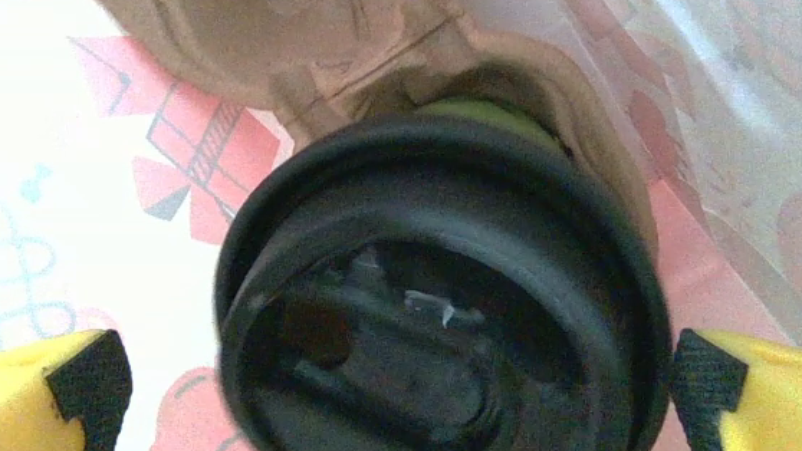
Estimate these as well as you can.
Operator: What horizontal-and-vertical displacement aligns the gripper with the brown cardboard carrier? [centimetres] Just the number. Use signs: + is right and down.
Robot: [-6, -3]
